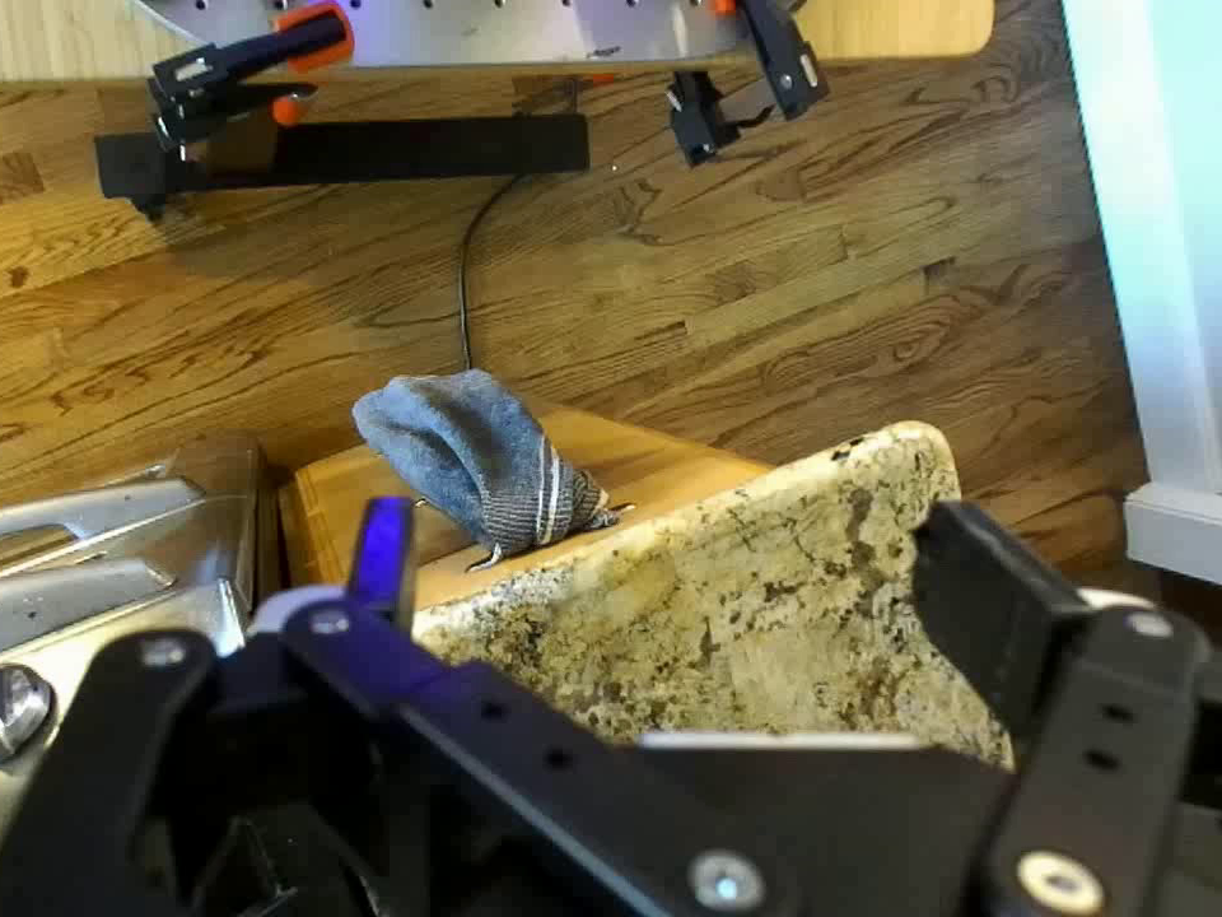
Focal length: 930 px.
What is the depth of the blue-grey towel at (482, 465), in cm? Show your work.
Actual size ~ 10.6 cm
Opposite edges: (438, 508), (532, 417)
Apparent size = sqrt((532 - 438)**2 + (508 - 417)**2) = 131 px
Distance from the camera = focal length * actual size / apparent size = 930 * 10.6 / 131 = 75.3 cm
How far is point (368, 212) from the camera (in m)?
1.406
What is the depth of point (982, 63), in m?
1.631
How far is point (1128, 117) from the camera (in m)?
1.646
